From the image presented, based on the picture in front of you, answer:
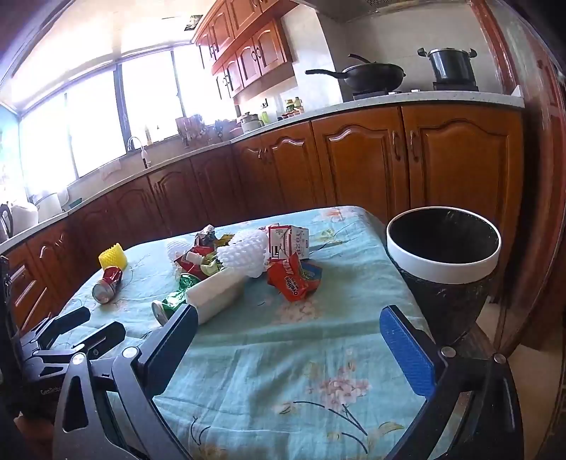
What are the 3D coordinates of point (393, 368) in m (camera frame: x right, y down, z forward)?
(0.089, 0.105, 0.145)

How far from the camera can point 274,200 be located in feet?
4.835

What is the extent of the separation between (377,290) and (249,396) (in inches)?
7.09

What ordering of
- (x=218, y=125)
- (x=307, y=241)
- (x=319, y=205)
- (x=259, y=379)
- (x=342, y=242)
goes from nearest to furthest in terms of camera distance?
1. (x=259, y=379)
2. (x=307, y=241)
3. (x=342, y=242)
4. (x=319, y=205)
5. (x=218, y=125)

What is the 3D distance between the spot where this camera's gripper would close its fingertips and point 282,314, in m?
0.128

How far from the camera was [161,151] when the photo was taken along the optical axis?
1664mm

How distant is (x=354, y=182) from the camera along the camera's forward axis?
888 mm

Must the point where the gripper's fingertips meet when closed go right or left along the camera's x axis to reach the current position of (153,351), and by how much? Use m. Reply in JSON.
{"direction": "left", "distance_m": 0.052}

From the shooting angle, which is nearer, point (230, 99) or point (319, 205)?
point (319, 205)

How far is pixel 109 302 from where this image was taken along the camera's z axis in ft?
1.207

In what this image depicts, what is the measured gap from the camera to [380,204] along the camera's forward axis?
84.0 centimetres

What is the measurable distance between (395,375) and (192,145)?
2.119 meters

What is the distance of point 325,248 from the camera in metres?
0.351

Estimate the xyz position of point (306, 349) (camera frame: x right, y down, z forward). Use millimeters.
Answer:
(18, 103, 192)

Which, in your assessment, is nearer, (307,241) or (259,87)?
(307,241)

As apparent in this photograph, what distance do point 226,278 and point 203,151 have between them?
153.7 centimetres

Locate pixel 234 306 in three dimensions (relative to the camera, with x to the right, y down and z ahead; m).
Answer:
(-0.073, 0.086, 0.284)

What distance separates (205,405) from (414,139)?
0.833 metres

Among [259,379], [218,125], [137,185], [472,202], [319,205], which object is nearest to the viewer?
[259,379]

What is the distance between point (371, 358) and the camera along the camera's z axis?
162 mm

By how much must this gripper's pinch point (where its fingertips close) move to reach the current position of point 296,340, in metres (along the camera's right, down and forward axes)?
(0.008, 0.062, 0.075)

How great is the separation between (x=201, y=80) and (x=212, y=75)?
6.66 inches

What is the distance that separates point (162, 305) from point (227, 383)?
0.474ft

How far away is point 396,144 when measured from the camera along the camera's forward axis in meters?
0.648

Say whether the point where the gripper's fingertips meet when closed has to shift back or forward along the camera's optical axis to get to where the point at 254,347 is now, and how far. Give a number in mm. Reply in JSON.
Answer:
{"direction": "forward", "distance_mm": 78}

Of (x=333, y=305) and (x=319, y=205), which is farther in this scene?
(x=319, y=205)

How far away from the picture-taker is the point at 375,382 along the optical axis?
141mm
